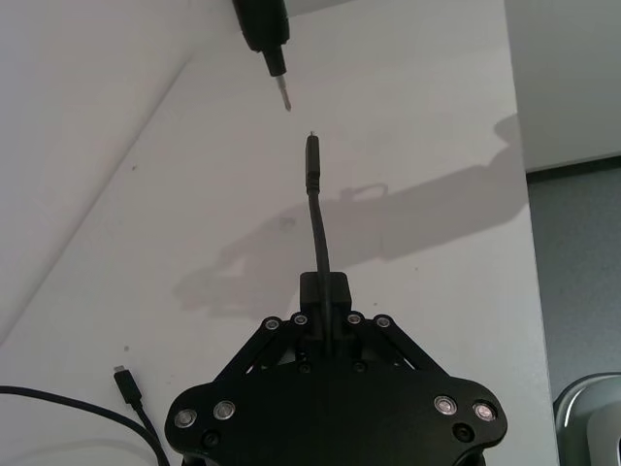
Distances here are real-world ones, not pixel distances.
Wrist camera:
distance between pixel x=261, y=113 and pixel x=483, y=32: 29.4 centimeters
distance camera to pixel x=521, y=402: 22.0 centimeters
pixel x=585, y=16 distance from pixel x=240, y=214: 86.9 centimeters
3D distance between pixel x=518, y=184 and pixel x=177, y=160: 40.4 centimeters
